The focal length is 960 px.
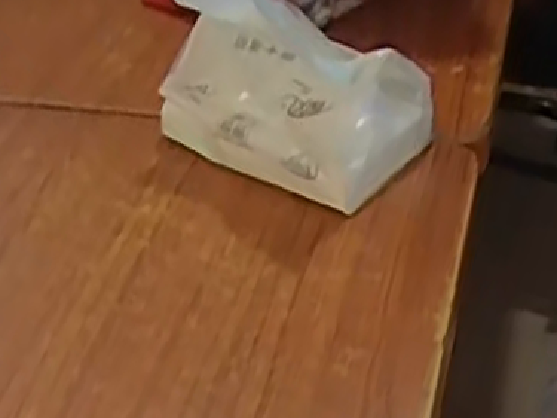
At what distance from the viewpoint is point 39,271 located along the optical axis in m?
0.47

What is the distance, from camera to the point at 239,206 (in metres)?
0.51

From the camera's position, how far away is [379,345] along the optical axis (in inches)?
16.61

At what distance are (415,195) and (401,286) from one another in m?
0.08

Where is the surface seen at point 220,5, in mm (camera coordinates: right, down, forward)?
(-30, -104, 495)

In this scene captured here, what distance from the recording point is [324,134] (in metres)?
0.48

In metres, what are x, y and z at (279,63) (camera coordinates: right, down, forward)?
(0.001, -0.072, 0.482)

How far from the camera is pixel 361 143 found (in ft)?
1.62

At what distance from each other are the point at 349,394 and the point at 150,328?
98mm

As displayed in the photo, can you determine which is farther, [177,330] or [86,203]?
[86,203]

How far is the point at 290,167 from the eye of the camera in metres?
0.49

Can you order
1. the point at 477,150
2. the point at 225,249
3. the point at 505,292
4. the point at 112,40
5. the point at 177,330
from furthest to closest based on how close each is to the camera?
the point at 505,292 > the point at 112,40 > the point at 477,150 > the point at 225,249 > the point at 177,330

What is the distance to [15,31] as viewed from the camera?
2.203 feet

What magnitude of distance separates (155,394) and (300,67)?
6.84 inches

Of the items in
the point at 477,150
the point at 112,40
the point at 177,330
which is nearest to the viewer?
the point at 177,330

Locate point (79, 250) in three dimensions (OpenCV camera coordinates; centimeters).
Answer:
(-10.0, 2.1, 48.4)

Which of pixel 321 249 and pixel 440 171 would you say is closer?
pixel 321 249

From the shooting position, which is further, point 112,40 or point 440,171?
point 112,40

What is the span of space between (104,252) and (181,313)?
6.0cm

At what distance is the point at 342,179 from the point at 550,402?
58.0 cm

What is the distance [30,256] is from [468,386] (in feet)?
3.00

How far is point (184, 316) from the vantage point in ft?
1.46

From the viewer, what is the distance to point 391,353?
42.0cm
